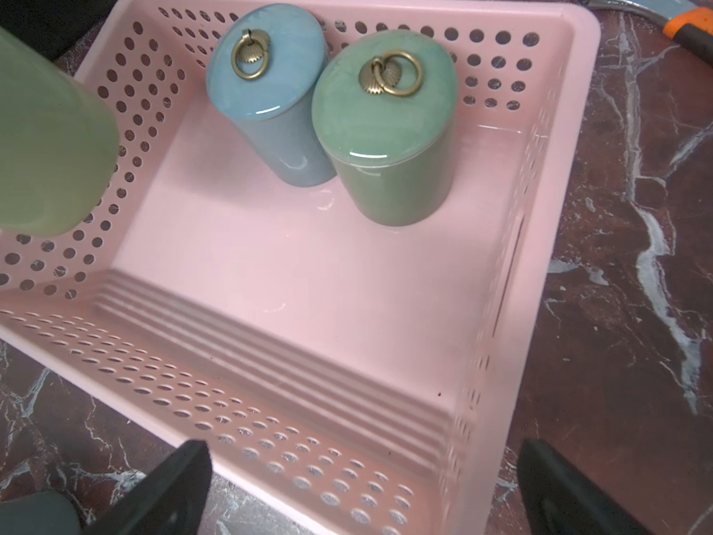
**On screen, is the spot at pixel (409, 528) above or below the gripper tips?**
below

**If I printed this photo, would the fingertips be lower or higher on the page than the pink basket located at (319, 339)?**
lower

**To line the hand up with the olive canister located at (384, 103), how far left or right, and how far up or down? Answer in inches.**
0.4 inches right, 3.3 inches up

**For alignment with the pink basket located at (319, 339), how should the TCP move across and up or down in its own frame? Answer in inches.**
1.3 inches left, 2.3 inches down

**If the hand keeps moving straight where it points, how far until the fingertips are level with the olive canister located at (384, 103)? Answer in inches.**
4.6 inches

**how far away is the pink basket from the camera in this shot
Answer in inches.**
9.3 inches

